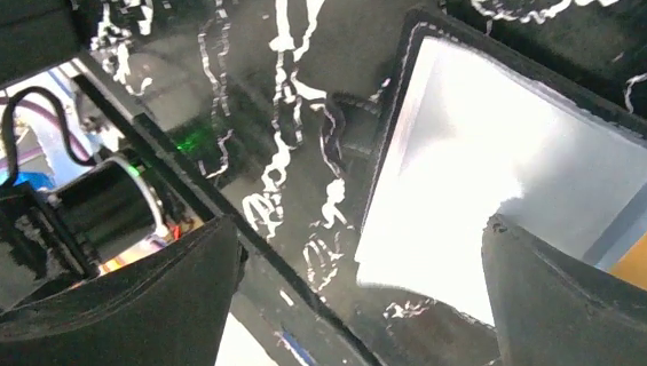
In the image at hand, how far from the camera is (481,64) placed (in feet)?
0.39

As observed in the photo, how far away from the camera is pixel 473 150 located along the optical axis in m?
0.14

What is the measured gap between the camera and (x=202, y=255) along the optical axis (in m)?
0.12

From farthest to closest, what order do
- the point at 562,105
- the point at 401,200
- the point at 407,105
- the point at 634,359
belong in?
the point at 401,200, the point at 407,105, the point at 562,105, the point at 634,359

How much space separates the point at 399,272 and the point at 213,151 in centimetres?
14.2

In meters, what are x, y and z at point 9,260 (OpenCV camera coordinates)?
(-0.178, 0.044, 0.298)

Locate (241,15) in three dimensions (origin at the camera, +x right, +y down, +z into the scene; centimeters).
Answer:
(-3.2, -6.6, 19.6)

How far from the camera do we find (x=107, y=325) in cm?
7.7

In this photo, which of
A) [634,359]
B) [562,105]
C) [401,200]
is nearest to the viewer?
[634,359]

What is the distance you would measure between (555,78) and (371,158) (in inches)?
3.23

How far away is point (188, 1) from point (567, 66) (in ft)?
0.55

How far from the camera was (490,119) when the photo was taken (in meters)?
0.13

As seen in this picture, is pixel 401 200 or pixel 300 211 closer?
pixel 401 200

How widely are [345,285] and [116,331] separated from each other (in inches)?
7.23

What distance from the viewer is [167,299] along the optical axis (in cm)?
9.9

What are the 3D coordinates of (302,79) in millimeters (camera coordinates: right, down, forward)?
(-8, -40, 189)

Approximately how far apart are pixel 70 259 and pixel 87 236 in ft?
0.06

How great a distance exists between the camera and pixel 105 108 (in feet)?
1.23

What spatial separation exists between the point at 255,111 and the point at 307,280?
10.7 centimetres

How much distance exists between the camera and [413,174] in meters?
0.15

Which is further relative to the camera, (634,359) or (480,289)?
(480,289)

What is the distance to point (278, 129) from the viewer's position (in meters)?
0.22

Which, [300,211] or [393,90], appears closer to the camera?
[393,90]
